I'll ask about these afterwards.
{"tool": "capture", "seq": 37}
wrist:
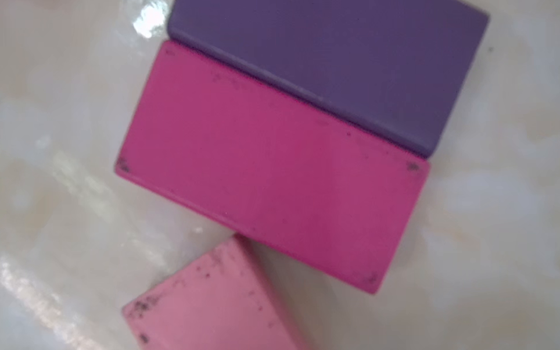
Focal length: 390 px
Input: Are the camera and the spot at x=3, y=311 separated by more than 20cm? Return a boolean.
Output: False
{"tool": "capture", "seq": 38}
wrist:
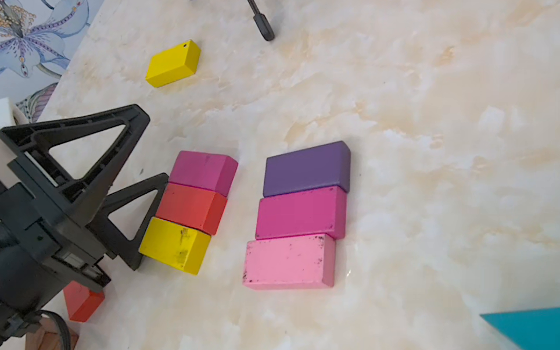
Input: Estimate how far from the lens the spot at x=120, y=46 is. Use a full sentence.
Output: The spot at x=120, y=46 appears at a camera distance of 54cm.
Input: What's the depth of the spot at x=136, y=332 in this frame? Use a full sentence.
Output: The estimated depth of the spot at x=136, y=332 from the camera is 31cm.
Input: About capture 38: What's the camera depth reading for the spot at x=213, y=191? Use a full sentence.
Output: The estimated depth of the spot at x=213, y=191 from the camera is 30cm.
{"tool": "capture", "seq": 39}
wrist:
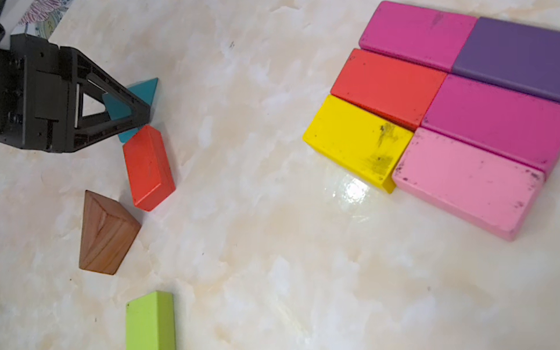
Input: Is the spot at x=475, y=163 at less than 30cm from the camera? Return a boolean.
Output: True
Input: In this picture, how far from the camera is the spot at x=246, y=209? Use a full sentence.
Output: The spot at x=246, y=209 has a depth from the camera of 26cm.
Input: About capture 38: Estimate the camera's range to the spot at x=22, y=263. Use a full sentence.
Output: From where the picture was taken, the spot at x=22, y=263 is about 24cm away.
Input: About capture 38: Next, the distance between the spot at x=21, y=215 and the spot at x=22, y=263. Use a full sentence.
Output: The distance separating the spot at x=21, y=215 and the spot at x=22, y=263 is roughly 3cm.
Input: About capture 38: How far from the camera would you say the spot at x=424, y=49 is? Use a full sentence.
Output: Along the camera's viewing axis, the spot at x=424, y=49 is 27cm out.
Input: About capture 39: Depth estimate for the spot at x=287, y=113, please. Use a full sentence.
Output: The estimated depth of the spot at x=287, y=113 from the camera is 27cm.
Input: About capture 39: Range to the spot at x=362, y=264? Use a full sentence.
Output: The spot at x=362, y=264 is at a depth of 20cm.
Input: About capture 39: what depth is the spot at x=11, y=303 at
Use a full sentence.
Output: Measured from the camera, the spot at x=11, y=303 is 37cm away.
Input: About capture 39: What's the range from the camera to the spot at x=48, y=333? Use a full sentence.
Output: The z-distance from the camera to the spot at x=48, y=333 is 32cm.
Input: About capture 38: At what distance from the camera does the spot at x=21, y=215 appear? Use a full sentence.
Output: The distance from the camera to the spot at x=21, y=215 is 22cm.
